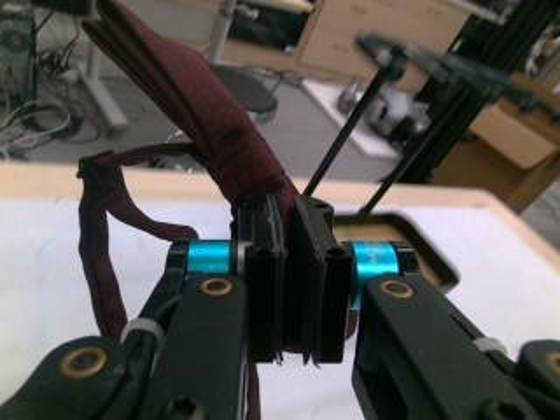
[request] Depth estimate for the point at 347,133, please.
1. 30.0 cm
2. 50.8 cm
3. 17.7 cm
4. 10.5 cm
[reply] 1
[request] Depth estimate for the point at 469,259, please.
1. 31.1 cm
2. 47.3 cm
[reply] 2
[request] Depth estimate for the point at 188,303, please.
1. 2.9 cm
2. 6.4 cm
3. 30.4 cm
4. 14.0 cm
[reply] 2
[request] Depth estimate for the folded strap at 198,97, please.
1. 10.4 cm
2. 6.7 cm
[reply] 1
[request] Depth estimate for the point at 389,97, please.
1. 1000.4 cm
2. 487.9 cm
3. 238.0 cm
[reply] 3
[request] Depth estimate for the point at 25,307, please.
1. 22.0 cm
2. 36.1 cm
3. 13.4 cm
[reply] 1
